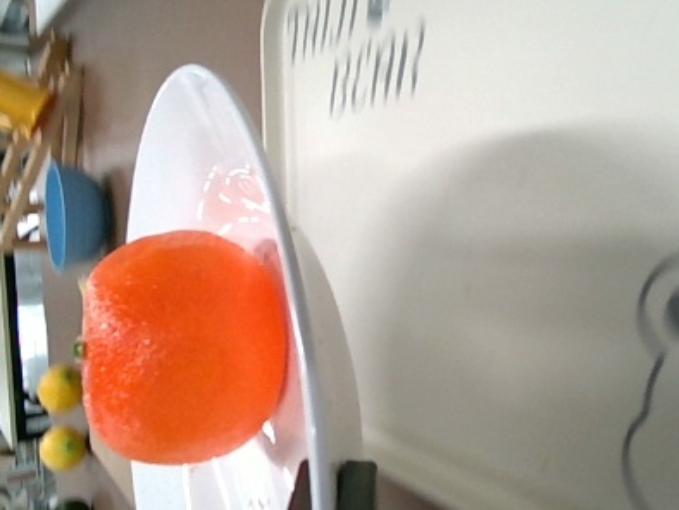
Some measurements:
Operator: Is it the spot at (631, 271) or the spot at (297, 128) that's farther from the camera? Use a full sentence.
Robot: Between the spot at (631, 271) and the spot at (297, 128), the one lying at greater depth is the spot at (297, 128).
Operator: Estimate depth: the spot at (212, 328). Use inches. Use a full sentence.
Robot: In this image, the depth of the spot at (212, 328) is roughly 7.9 in.
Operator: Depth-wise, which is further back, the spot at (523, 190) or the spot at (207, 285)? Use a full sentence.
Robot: Of the two, the spot at (523, 190) and the spot at (207, 285), the farther is the spot at (523, 190).
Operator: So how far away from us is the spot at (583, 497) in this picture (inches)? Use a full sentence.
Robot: From the viewpoint of this photo, the spot at (583, 497) is 9.1 in away.
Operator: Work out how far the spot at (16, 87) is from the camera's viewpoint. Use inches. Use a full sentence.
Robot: Relative to the camera, the spot at (16, 87) sits at a depth of 36.0 in.
